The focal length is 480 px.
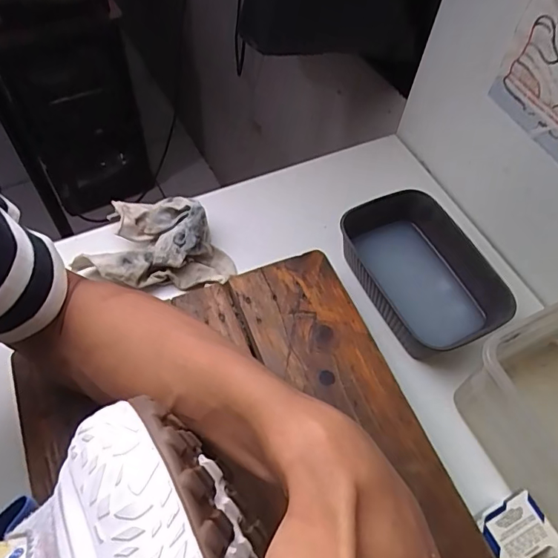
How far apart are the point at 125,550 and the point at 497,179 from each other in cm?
49.2

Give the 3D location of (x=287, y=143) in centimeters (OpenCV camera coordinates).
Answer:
(2.2, -34.5, 122.0)

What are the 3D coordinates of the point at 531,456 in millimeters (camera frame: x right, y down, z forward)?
(189, 133, 359)

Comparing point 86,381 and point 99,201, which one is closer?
point 86,381

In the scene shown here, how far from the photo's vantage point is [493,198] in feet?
1.721

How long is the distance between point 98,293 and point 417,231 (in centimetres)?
33.2

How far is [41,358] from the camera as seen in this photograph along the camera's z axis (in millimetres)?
321

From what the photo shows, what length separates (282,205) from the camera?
0.548 meters

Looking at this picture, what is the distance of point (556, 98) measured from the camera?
408 mm

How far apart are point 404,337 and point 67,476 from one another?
1.099 feet

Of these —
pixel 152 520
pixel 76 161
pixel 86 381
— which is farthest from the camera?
pixel 76 161

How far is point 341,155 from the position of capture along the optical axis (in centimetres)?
59.2

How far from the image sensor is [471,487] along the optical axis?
18.69 inches

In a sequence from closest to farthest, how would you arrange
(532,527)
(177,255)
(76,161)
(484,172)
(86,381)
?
1. (86,381)
2. (532,527)
3. (177,255)
4. (484,172)
5. (76,161)

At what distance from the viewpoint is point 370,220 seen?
489 mm

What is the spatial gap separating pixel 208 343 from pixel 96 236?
0.318 m

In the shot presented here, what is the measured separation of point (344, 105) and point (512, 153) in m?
0.454

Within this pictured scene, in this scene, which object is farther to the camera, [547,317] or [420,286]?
[420,286]

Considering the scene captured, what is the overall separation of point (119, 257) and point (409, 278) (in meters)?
0.292

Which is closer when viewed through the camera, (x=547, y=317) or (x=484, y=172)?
(x=547, y=317)

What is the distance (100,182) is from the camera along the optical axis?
1372 millimetres

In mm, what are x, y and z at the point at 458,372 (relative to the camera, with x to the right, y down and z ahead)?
(168, 87, 446)

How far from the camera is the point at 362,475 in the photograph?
15.8 centimetres
